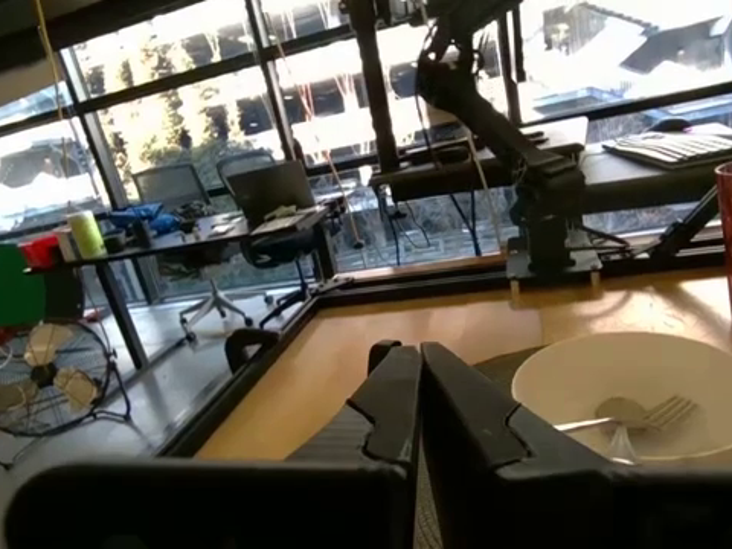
the fork z distance from camera: 0.38 metres
estimated depth of point x=113, y=223: 3.26 metres
